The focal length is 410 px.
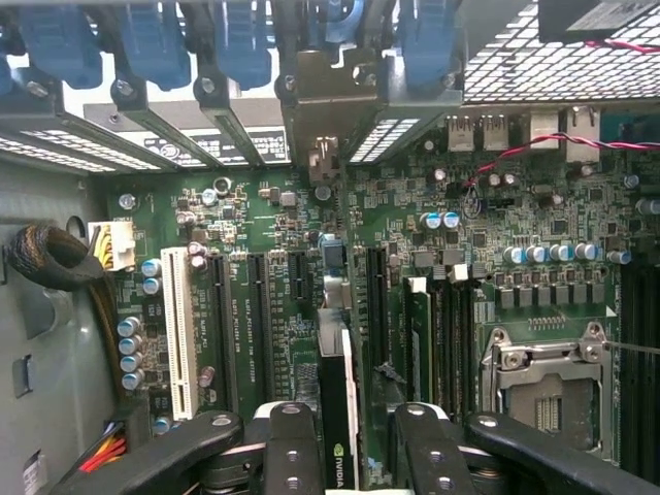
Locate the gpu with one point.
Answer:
(338, 414)

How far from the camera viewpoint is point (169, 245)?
0.686 feet

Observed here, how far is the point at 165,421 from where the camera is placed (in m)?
0.209

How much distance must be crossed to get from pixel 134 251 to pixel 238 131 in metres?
0.111

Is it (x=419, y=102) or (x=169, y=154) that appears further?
(x=169, y=154)

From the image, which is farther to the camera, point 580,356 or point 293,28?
point 580,356

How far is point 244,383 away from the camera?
21.5 cm

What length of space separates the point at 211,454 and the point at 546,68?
156 millimetres

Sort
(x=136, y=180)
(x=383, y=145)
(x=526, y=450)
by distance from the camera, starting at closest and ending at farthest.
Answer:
(x=526, y=450), (x=383, y=145), (x=136, y=180)

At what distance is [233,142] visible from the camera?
148mm

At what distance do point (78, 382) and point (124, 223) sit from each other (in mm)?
77

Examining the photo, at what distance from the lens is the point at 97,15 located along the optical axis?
0.089m

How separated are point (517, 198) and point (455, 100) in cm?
13.0

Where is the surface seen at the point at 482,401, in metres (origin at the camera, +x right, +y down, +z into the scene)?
(0.084, 0.082, 0.222)

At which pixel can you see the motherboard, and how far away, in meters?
(269, 309), 0.213 meters

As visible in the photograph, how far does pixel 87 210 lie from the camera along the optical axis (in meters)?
0.198

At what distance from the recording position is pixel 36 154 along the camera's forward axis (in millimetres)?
143

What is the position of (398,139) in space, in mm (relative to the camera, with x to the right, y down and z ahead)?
(26, -41, 149)

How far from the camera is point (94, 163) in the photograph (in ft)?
0.551
